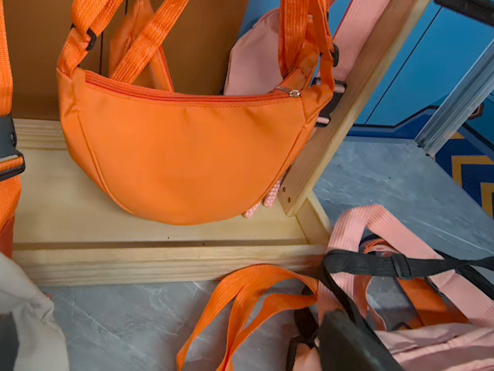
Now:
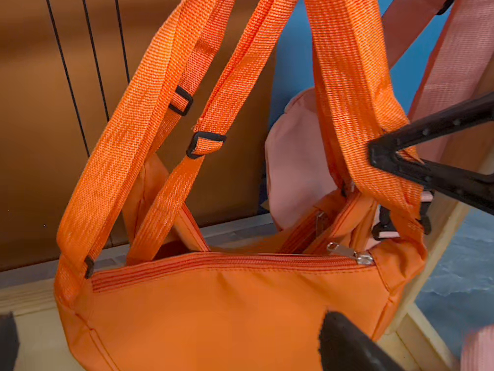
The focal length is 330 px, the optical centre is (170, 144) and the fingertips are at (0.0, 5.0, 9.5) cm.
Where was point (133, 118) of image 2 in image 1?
out of view
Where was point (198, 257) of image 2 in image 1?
[167, 94]
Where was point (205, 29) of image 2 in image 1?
out of view
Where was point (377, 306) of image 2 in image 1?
[295, 131]
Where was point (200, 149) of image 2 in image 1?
out of view
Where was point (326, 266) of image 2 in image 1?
[266, 100]
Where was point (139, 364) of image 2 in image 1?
[111, 160]
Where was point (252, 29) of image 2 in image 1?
out of view
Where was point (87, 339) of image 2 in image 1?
[75, 118]
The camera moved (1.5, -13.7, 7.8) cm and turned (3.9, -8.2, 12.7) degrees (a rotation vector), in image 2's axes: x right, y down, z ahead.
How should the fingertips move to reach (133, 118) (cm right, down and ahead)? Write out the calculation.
Same point in image 1: out of view, so can't triangulate
Depth by eye ≈ 19.3 cm
Right of the camera = (x - centre x) × depth / focal length = (133 - 170) × 19.3 / 330 = -2.2 cm
Down from the camera = (y - centre y) × depth / focal length = (118 - 144) × 19.3 / 330 = -1.5 cm
Offset = (right, down, depth) - fingertips = (-2.2, -1.5, 19.3) - (0.0, 5.0, 9.5) = (-2.2, -6.5, 9.8) cm
Would closing now pinch that exact spot? no
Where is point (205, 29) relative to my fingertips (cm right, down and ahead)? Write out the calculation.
Same point in image 1: out of view, so can't triangulate
Depth by eye ≈ 20.2 cm
Right of the camera ≈ 2.1 cm
Down from the camera ≈ -6.6 cm
Offset = (right, down, depth) - fingertips = (2.1, -6.6, 20.2) - (0.0, 5.0, 9.5) = (2.1, -11.6, 10.7) cm
Would closing now pinch that exact spot? no
